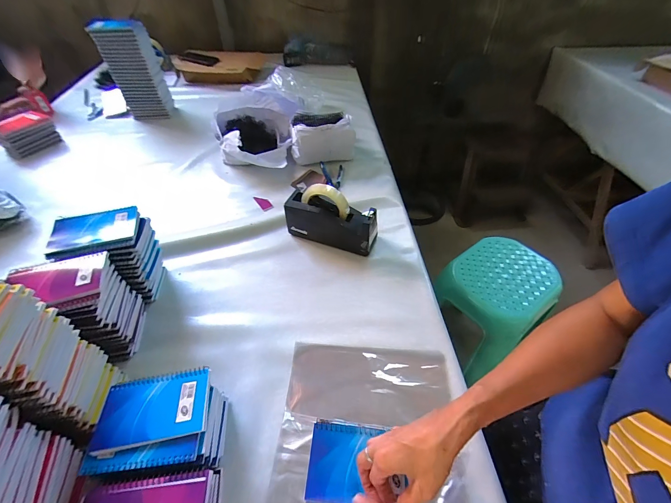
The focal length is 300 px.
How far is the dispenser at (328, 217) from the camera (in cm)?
67.3
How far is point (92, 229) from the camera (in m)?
0.511
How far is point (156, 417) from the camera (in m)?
0.392
